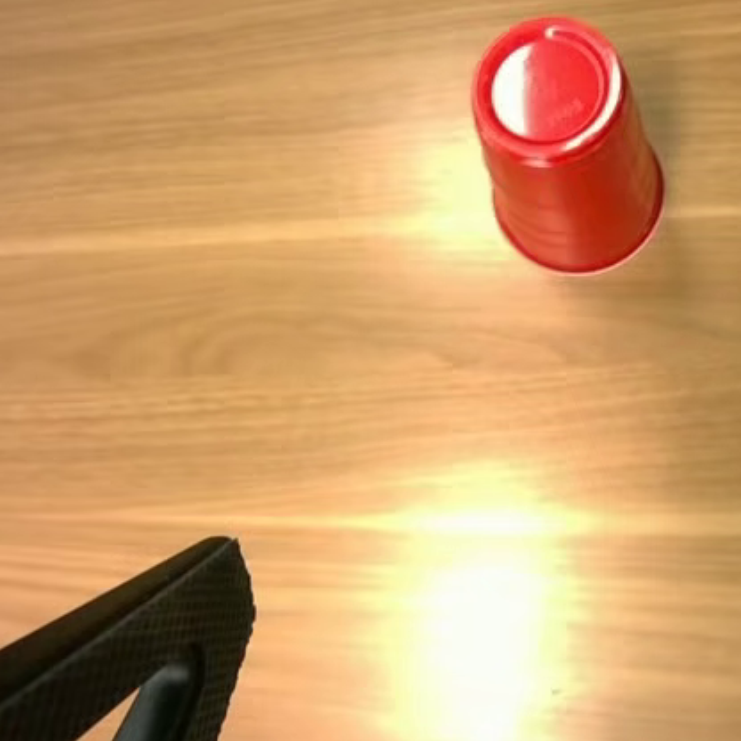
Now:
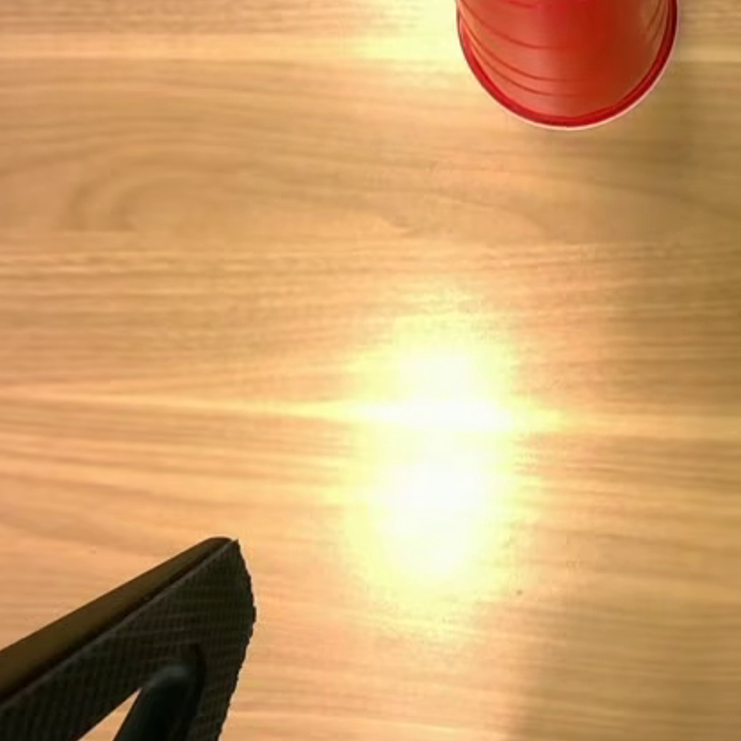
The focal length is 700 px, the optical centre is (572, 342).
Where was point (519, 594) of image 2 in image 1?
[554, 694]
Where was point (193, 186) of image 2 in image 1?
[280, 336]
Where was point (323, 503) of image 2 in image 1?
[375, 608]
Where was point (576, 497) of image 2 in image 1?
[603, 595]
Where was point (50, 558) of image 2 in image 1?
hidden
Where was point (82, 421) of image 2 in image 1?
[171, 539]
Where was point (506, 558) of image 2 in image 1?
[541, 657]
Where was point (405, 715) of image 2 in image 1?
out of view
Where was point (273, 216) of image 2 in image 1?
[343, 357]
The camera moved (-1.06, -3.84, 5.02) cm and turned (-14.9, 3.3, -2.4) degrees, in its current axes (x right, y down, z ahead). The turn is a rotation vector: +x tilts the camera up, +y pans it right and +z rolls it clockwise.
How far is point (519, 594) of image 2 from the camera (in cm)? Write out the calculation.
Match in image 1: (554, 694)
Lens distortion: small
Without the rotation = (554, 694) rotated by (14.9, -3.3, 2.4) degrees = (507, 487)
Parallax in y = 487 - 594 = -107 px
Pixels from centre = 487 - 342 = 145 px
Depth = (focal length × move down - pixels from centre × move ahead) / parallax = (700 × (-3.84) - 145 × 5.02) / (-107) = (-2688 - 727.9) / (-107) = -3415.9 / (-107) = 31.9 cm
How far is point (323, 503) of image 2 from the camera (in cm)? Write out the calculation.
Match in image 1: (375, 608)
Lens distortion: small
Without the rotation = (375, 608) rotated by (14.9, -3.3, 2.4) degrees = (337, 409)
Parallax in y = 409 - 503 = -94 px
Pixels from centre = 409 - 342 = 67 px
Depth = (focal length × move down - pixels from centre × move ahead) / parallax = (700 × (-3.84) - 67 × 5.02) / (-94) = (-2688 - 336.34) / (-94) = -3024.34 / (-94) = 32.2 cm
